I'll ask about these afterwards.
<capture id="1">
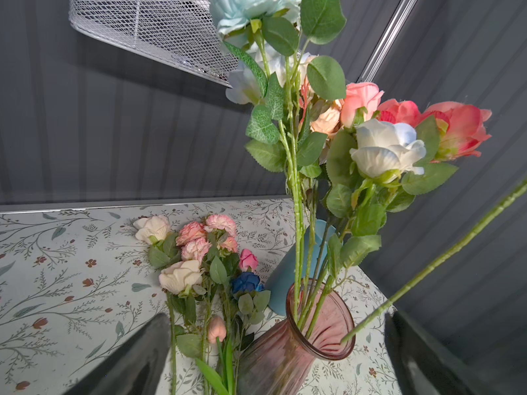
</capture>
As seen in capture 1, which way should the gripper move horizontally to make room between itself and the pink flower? Left.
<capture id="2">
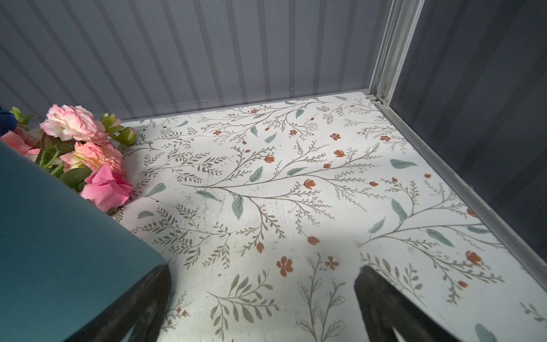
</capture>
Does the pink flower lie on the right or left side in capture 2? Left.
